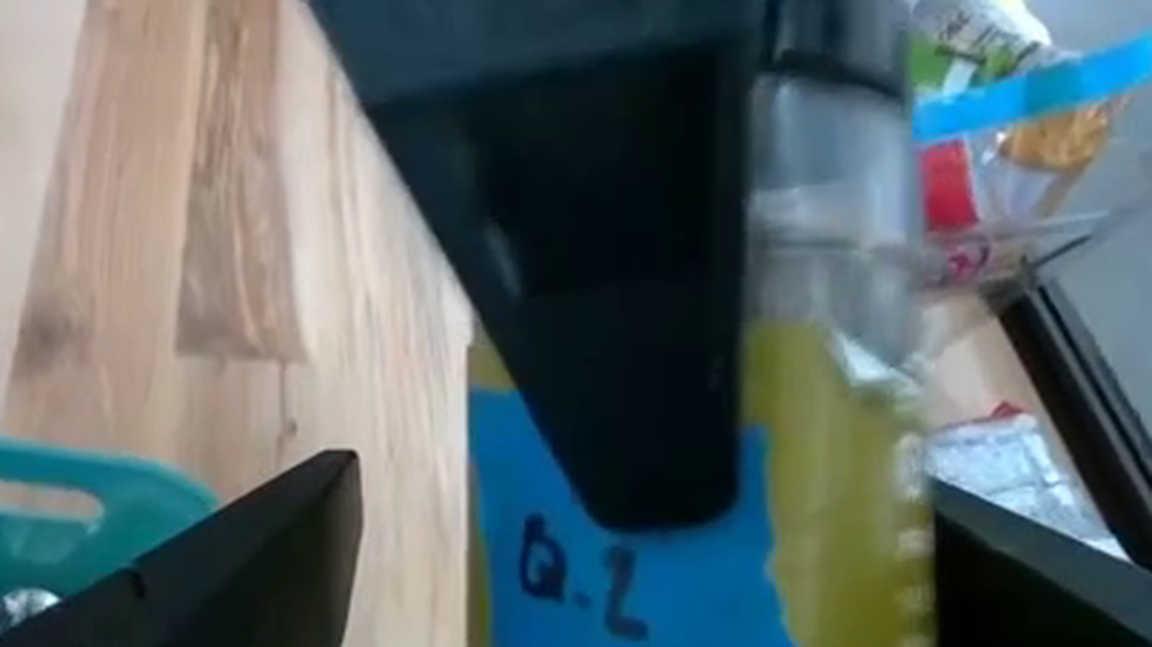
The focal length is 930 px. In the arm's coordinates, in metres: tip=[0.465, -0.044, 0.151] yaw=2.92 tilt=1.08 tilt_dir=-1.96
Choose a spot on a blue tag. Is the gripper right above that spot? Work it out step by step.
Blue tag: at (594, 568)
Spot straight below the gripper: (612, 495)
Error right in the picture ≈ -0.013 m
Error up in the picture ≈ -0.023 m
Picture right, in the arm's axes = (cos(yaw), sin(yaw)) = (cos(2.92), sin(2.92)) = (-0.976, 0.220)
Picture up, in the arm's axes = (-sin(yaw), cos(yaw)) = (-0.220, -0.976)
Move = error right · picture right + error up · picture up = -0.013 · (-0.976, 0.220) + (-0.023) · (-0.220, -0.976) = (0.018, 0.020) m
Goal = tip + move = (0.465, -0.044) + (0.018, 0.020) = (0.483, -0.024) m
Distance to move = √(0.018² + 0.020²) = 0.027 m
Lined up (within 0.02 m)? 0.027 ≥ 0.02, so no
